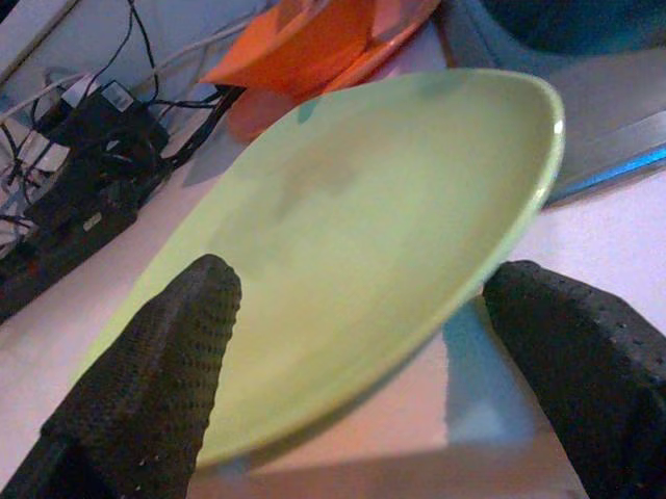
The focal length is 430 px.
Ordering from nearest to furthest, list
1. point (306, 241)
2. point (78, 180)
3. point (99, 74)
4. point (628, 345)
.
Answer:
point (628, 345), point (306, 241), point (78, 180), point (99, 74)

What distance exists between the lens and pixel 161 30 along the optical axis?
1.873ft

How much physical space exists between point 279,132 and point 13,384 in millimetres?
299

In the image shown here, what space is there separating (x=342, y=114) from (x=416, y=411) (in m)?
0.182

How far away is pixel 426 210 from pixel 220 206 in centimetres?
16.4

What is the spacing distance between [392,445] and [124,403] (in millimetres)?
74

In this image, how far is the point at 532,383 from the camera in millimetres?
85

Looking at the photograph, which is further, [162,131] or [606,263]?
[162,131]

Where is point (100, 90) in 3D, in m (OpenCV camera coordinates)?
(-0.328, -0.224, 0.581)

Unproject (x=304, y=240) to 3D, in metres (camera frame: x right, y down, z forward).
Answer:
(-0.012, -0.004, 0.174)

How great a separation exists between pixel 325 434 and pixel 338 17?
29.0cm

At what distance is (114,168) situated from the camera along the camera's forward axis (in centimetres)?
55.0

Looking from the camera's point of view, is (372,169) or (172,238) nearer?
(372,169)

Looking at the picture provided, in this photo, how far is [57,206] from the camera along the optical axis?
42.7 cm

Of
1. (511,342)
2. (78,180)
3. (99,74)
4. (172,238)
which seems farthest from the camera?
(99,74)

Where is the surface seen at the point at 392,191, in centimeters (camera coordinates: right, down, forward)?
(2.2, -2.2, 15.7)

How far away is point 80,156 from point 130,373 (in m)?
0.594

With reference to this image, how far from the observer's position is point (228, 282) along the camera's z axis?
9.8 centimetres

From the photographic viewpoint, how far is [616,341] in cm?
6.2

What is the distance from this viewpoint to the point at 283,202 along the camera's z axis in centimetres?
22.4

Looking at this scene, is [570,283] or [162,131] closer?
[570,283]

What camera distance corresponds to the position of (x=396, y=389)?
0.116 metres

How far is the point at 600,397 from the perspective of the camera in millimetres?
64
